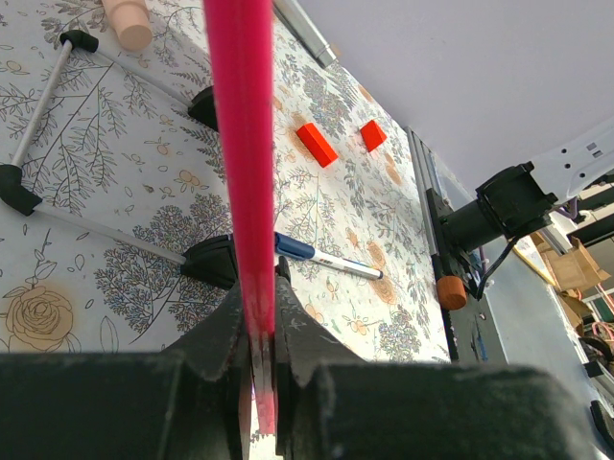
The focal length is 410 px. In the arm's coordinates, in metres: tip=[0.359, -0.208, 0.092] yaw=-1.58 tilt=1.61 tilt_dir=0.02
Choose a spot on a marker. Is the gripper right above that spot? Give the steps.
Marker: at (290, 248)
Going straight down, the gripper lands at: (150, 366)
Error right in the image ≈ 0.086 m
Error up in the image ≈ 0.117 m
Image right, in the arm's axes = (cos(yaw), sin(yaw)) = (cos(-1.58), sin(-1.58)) = (-0.009, -1.000)
Image up, in the arm's axes = (-sin(yaw), cos(yaw)) = (1.000, -0.009)
Move = error right × image right + error up × image up = 0.086 × (-0.009, -1.000) + 0.117 × (1.000, -0.009) = (0.116, -0.087) m
New position = tip + move = (0.359, -0.208) + (0.116, -0.087) = (0.475, -0.295) m
Distance to move = √(0.116² + (-0.087)²) = 0.145 m
Lined up (within 0.02 m)? 0.145 ≥ 0.02, so no
